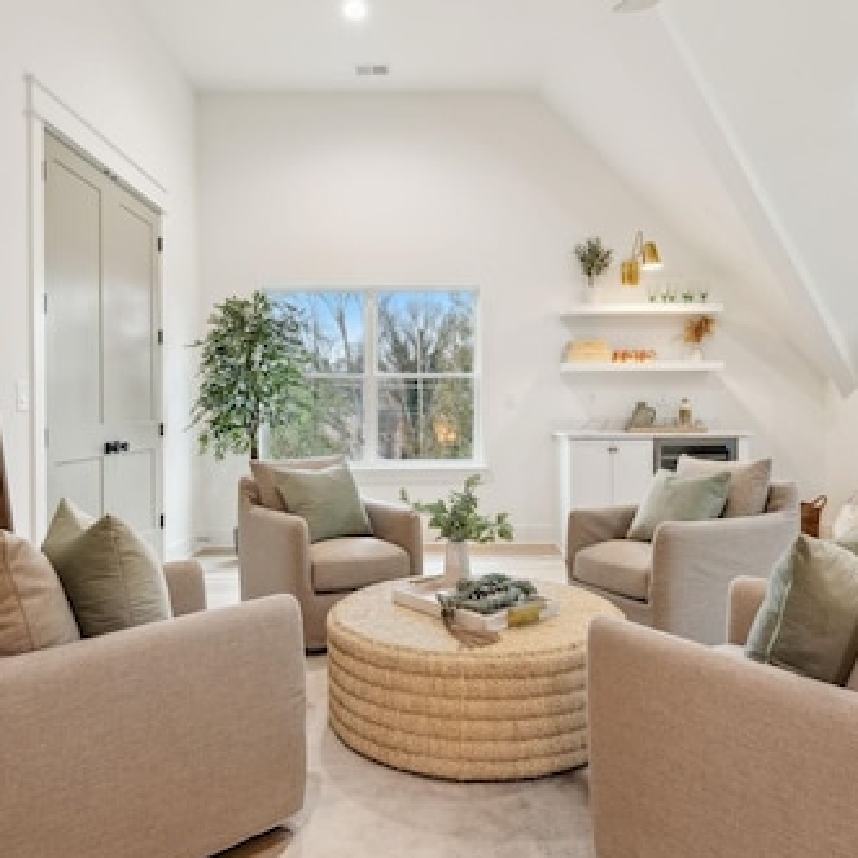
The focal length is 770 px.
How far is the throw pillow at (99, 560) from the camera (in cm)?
175.9
